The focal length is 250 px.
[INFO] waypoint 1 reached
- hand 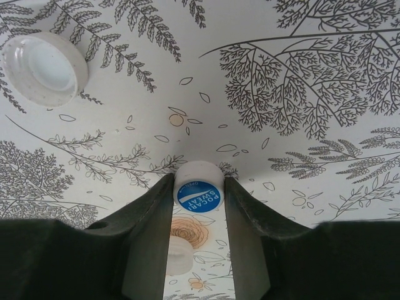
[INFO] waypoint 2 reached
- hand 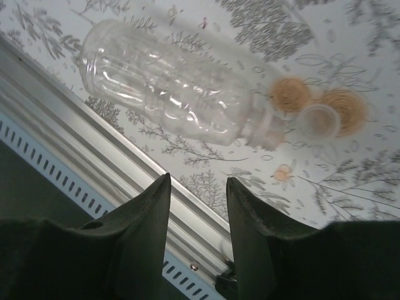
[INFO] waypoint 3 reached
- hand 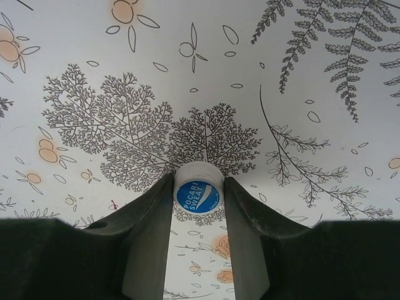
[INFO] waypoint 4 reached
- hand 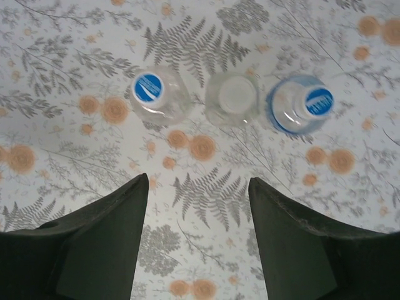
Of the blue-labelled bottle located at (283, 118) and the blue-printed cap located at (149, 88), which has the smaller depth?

the blue-printed cap

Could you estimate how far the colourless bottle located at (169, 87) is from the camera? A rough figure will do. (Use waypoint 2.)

232 mm

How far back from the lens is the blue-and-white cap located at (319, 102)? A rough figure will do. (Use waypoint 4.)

216 mm

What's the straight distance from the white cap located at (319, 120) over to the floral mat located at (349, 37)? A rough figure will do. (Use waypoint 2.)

64 mm

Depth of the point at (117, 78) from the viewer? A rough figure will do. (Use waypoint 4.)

373 mm

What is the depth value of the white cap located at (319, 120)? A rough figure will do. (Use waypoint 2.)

203 mm

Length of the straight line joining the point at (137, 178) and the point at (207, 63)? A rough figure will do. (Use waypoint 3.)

82 mm

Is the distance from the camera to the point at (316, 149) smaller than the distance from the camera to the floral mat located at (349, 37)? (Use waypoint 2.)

no

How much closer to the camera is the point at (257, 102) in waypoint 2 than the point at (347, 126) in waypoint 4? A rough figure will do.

160 mm

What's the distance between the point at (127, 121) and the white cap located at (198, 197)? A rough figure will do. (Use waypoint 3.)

57 mm

